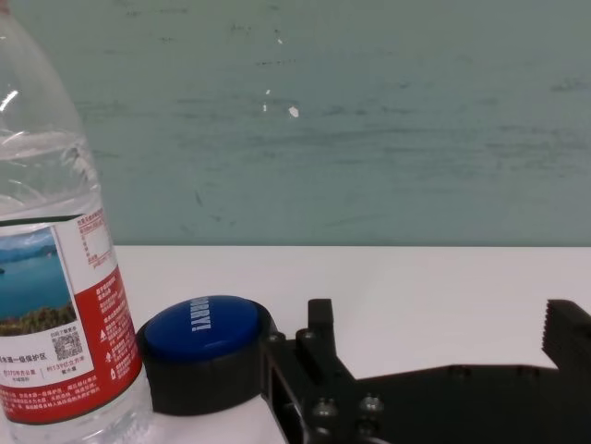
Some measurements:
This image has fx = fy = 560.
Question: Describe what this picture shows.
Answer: A labelled clear plastic water bottle and a blue-topped round button with a black base stand on a white surface in front of a scuffed grey-green wall, with a black gripper in the foreground.

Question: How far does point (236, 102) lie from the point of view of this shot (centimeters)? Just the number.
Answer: 49.9

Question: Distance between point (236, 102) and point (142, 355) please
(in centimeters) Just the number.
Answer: 27.0

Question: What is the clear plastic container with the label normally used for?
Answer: It is used for holding drinking water.

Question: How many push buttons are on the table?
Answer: Just one

